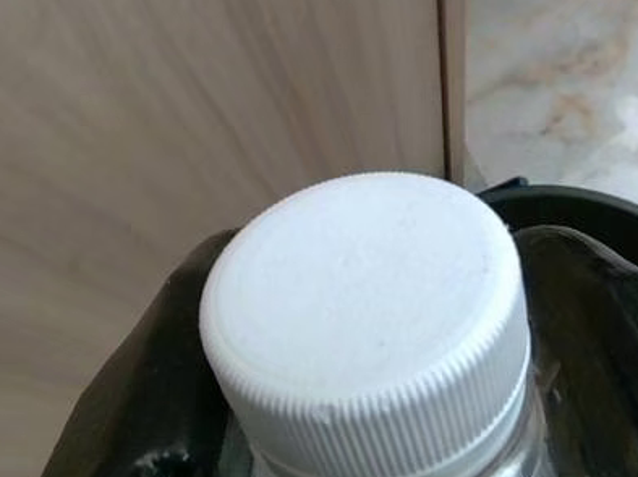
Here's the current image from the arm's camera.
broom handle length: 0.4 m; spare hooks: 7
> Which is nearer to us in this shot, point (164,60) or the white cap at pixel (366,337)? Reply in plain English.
Closer: the white cap at pixel (366,337)
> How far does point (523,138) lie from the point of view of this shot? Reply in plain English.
80.9 centimetres.
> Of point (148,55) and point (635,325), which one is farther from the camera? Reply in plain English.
Point (148,55).
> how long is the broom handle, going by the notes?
0.4 m
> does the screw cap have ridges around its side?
yes, its side is covered in fine ridges.
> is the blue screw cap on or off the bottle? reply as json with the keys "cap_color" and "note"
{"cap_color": "white", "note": "the cap is white, not blue, and it's on the bottle"}
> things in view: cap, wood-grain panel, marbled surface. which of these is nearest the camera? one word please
cap
